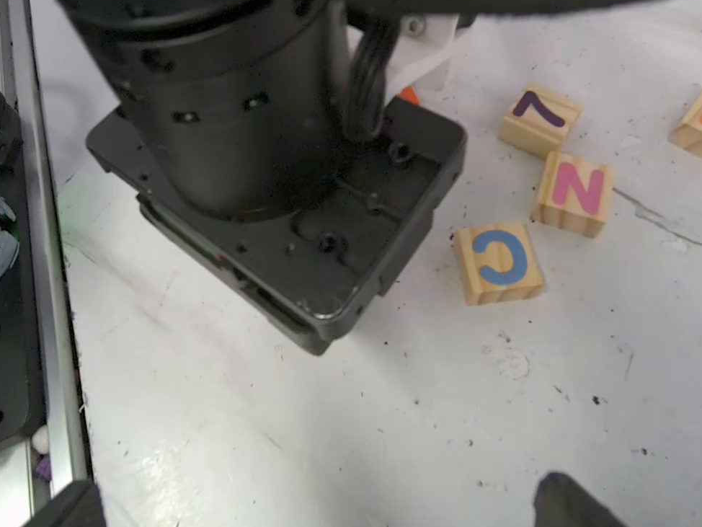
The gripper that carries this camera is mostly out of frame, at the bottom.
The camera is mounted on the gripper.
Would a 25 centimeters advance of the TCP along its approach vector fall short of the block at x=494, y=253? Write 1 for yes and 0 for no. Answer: 0
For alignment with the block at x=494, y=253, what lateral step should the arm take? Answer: 0.078 meters right
